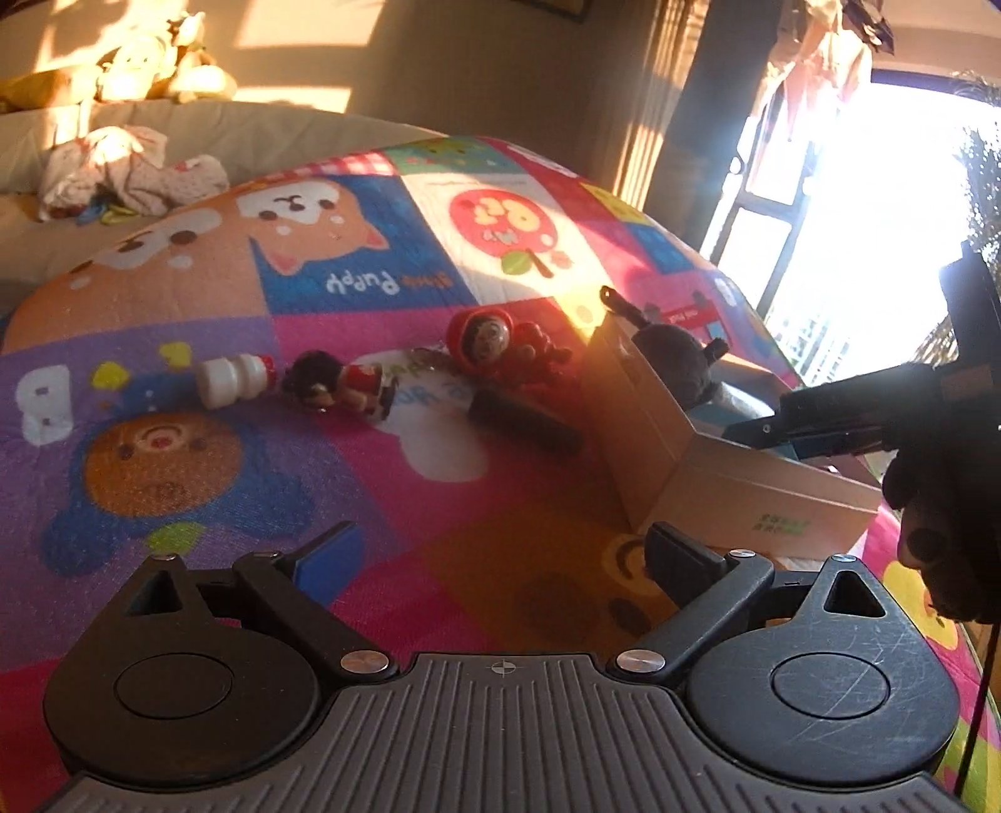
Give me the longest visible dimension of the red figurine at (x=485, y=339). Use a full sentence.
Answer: The estimate for the length of the red figurine at (x=485, y=339) is 9.4 centimeters.
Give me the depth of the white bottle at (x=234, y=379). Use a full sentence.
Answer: The z-distance from the camera to the white bottle at (x=234, y=379) is 22.1 centimeters.
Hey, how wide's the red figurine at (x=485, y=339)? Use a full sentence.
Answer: To fit around the red figurine at (x=485, y=339), the fingers should spread 4.6 centimeters.
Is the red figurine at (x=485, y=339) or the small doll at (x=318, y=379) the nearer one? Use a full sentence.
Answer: When the red figurine at (x=485, y=339) and the small doll at (x=318, y=379) are compared by distance to the camera, the closer is the small doll.
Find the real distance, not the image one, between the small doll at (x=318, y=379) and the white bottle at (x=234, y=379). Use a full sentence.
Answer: The small doll at (x=318, y=379) and the white bottle at (x=234, y=379) are 4.7 centimeters apart.
